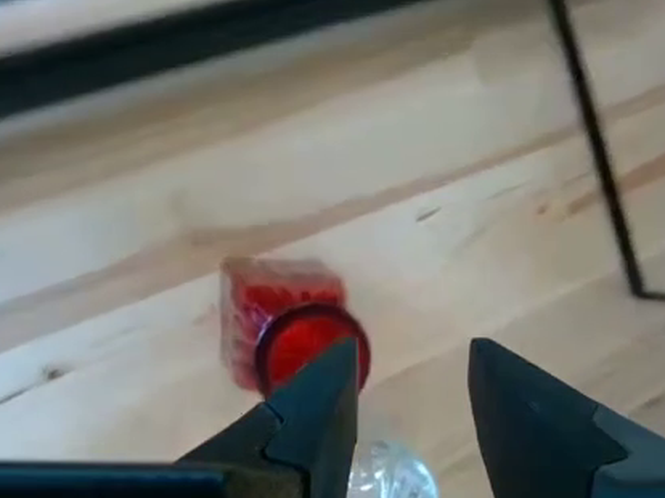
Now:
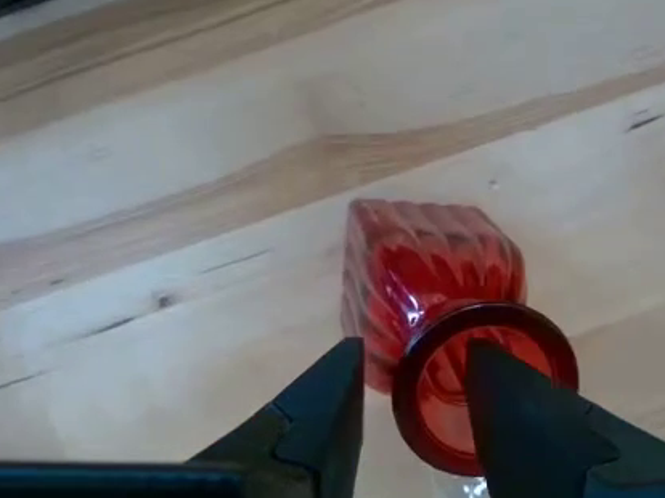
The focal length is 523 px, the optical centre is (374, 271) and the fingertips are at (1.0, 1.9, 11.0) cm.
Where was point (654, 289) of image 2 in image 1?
[451, 334]
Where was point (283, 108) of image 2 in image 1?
[156, 212]
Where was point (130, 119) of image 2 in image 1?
[25, 225]
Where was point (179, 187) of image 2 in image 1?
[73, 274]
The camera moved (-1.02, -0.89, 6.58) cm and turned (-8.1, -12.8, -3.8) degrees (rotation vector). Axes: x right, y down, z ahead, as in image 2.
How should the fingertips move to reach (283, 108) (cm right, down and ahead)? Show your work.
Match in image 1: (156, 212)
Lens distortion: small
With the camera's turn undone = (156, 212) rotated by (8.1, 12.8, 3.8) degrees = (286, 131)
Disparity in y = 131 − 108 = 23 px
Pixels from centre = 131 − 271 = -140 px
Depth = (focal length × move down − pixels from centre × move ahead) ÷ disparity = (523 × (-0.89) − (-140) × 6.58) ÷ 23 = (-465.47 − (-921.2)) ÷ 23 = 455.73 ÷ 23 = 19.8 cm
Right of the camera = (x − centre x) × depth ÷ focal length = (283 − 374) × 19.8 ÷ 523 = -3.4 cm
Down from the camera = (y − centre y) × depth ÷ focal length = (108 − 271) × 19.8 ÷ 523 = -6.2 cm
From the fingertips = (right, down, depth) − fingertips = (-3.4, -6.2, 19.8) − (1.0, 1.9, 11.0) = (-4.4, -8.1, 8.8) cm
Between the fingers? no
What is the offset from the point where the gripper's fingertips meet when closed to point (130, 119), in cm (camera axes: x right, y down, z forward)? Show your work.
Match in image 1: (25, 225)
Lens distortion: small
With the camera's turn undone = (25, 225) rotated by (8.1, 12.8, 3.8) degrees = (174, 141)
Disparity in x = 174 − 130 = 44 px
Pixels from centre = 174 − 374 = -200 px
Depth = (focal length × move right − pixels from centre × move ahead) ÷ disparity = (523 × (-1.02) − (-200) × 6.58) ÷ 44 = (-533.46 − (-1316)) ÷ 44 = 782.54 ÷ 44 = 17.8 cm
Right of the camera = (x − centre x) × depth ÷ focal length = (130 − 374) × 17.8 ÷ 523 = -8.3 cm
Down from the camera = (y − centre y) × depth ÷ focal length = (119 − 271) × 17.8 ÷ 523 = -5.2 cm
From the fingertips = (right, down, depth) − fingertips = (-8.3, -5.2, 17.8) − (1.0, 1.9, 11.0) = (-9.3, -7.1, 6.8) cm
Between the fingers? no
